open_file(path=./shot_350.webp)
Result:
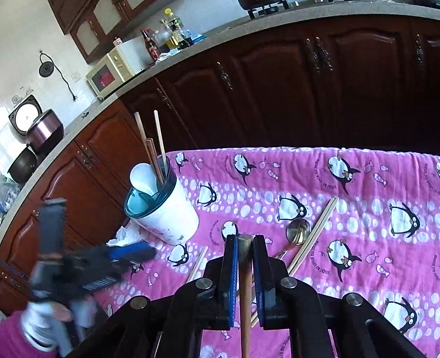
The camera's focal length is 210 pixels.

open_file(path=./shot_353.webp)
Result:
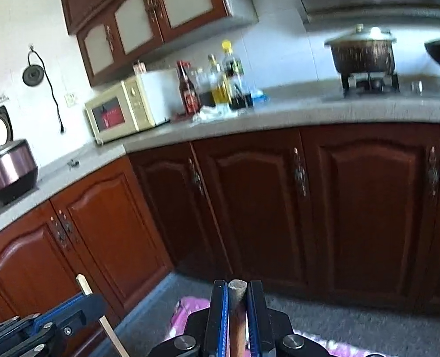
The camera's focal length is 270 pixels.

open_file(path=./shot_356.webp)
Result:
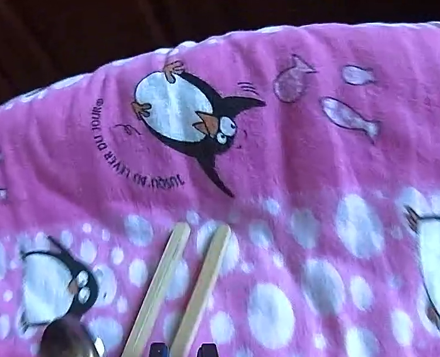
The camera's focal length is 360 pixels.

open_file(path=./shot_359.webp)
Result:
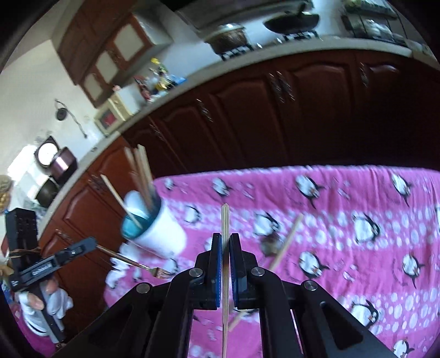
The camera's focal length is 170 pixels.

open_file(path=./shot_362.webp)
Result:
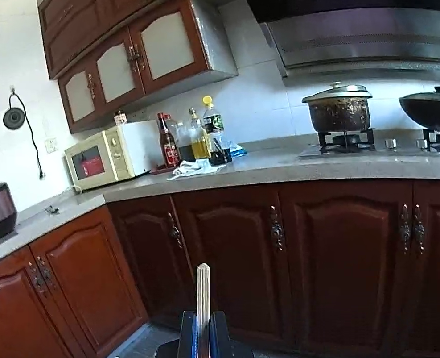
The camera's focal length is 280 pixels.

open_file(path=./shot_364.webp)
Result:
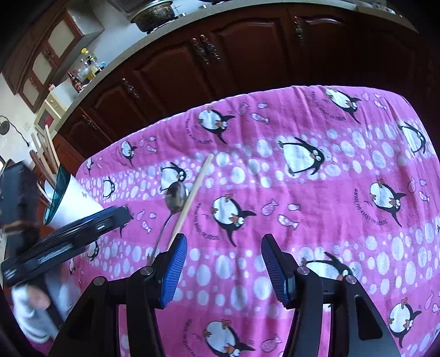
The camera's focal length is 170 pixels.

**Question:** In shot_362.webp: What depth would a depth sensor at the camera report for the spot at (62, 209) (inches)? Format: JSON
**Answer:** {"value_in": 41.4}

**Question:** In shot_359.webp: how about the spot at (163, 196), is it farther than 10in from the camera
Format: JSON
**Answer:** {"value": true}

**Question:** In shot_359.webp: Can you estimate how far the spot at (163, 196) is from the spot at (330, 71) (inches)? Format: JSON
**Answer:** {"value_in": 32.8}

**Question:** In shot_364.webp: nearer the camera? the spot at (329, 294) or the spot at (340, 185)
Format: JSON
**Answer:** {"value": "spot at (329, 294)"}

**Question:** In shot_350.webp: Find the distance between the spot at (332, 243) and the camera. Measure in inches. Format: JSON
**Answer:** {"value_in": 10.4}

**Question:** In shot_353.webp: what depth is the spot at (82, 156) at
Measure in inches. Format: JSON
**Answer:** {"value_in": 50.2}

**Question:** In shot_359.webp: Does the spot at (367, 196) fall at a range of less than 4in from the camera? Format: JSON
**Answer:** {"value": false}

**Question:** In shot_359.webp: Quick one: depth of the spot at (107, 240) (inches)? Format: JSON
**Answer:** {"value_in": 39.6}

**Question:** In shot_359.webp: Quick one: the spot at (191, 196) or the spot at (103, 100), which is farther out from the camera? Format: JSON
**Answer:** {"value": "spot at (103, 100)"}

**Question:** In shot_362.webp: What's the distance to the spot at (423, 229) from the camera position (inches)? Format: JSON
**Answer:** {"value_in": 23.8}

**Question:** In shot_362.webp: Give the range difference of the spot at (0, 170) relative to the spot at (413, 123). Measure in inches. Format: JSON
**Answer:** {"value_in": 6.8}

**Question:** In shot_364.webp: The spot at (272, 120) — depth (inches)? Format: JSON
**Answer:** {"value_in": 7.9}

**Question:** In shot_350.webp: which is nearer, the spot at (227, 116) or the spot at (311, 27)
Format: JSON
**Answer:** {"value": "spot at (311, 27)"}

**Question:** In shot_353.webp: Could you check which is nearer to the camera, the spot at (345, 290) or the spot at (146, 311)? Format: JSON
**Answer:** {"value": "spot at (345, 290)"}

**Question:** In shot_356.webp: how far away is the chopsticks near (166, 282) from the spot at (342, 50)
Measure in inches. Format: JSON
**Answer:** {"value_in": 4.9}

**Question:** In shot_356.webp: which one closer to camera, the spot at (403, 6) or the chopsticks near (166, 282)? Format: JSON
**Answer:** {"value": "chopsticks near (166, 282)"}

